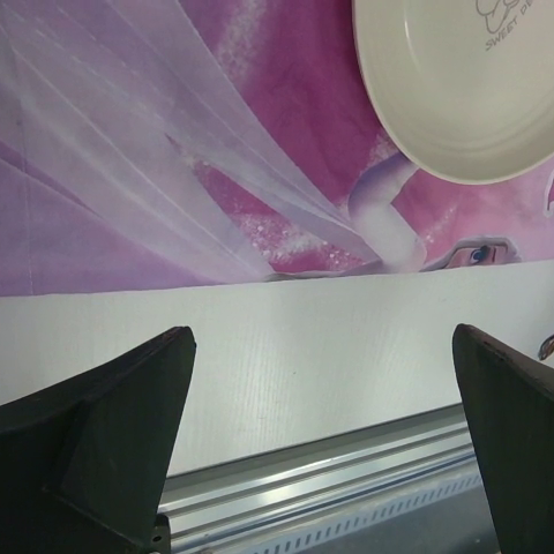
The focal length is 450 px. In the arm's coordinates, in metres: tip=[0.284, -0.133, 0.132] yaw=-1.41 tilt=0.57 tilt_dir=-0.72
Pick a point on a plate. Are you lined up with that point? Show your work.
Plate: at (483, 85)
Going straight down, the gripper lands at: (229, 218)
Gap right in the picture ≈ 0.157 m
Gap up in the picture ≈ 0.056 m
Picture right, in the arm's axes = (cos(yaw), sin(yaw)) = (cos(-1.41), sin(-1.41)) = (0.160, -0.987)
Picture up, in the arm's axes = (-sin(yaw), cos(yaw)) = (0.987, 0.160)
Move = gap right * picture right + gap up * picture up = 0.157 * (0.160, -0.987) + 0.056 * (0.987, 0.160) = (0.080, -0.146) m
Target = tip + move = (0.284, -0.133) + (0.080, -0.146) = (0.364, -0.279) m
Distance to move = sqrt(0.080^2 + (-0.146)^2) = 0.166 m
Lined up (within 0.02 m)? 0.166 >= 0.02, so no
